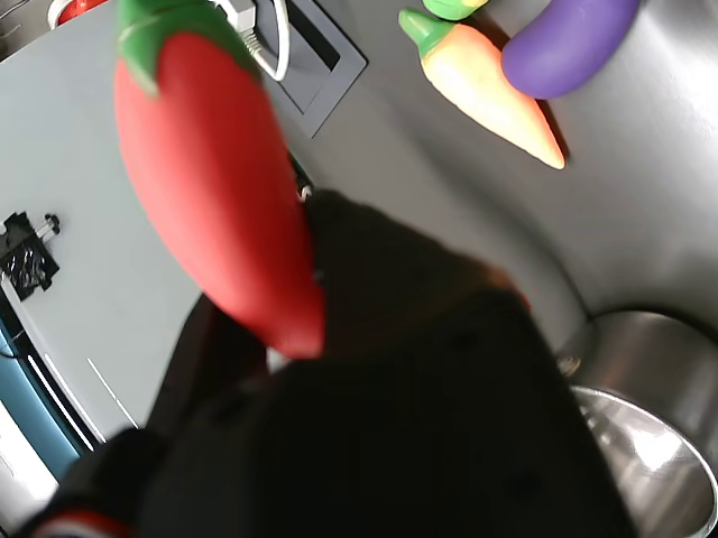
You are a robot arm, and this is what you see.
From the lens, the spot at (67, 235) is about 447 mm away.
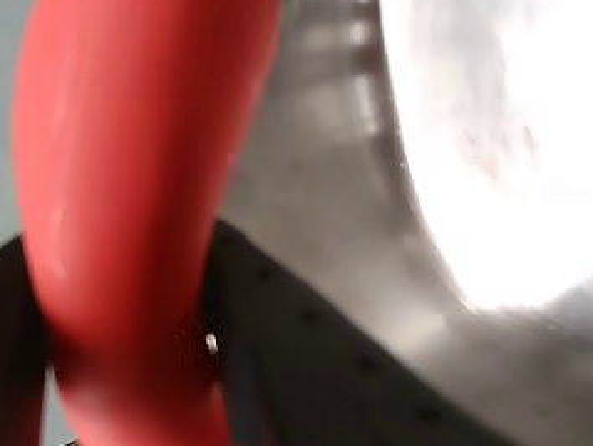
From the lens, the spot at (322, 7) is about 241 mm away.
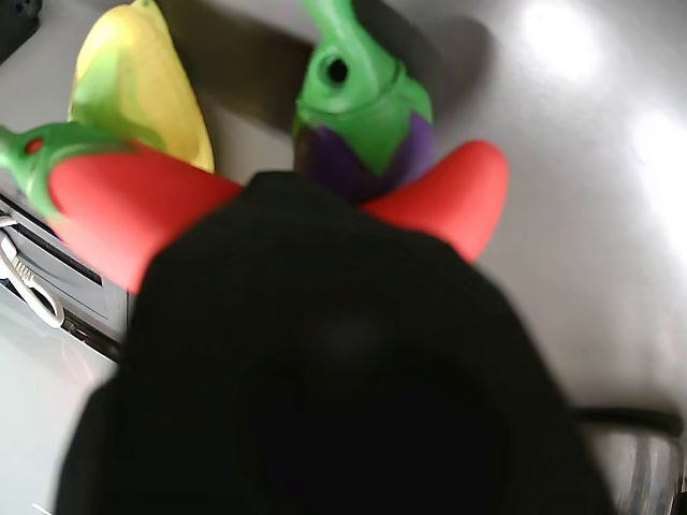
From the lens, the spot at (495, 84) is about 111 mm away.
